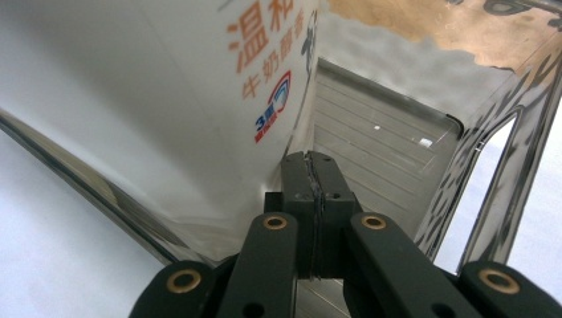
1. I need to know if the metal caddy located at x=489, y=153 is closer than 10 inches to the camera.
Yes.
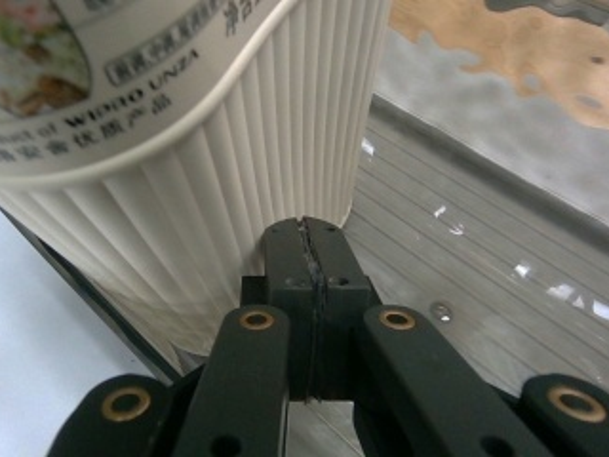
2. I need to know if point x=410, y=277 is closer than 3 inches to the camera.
No.
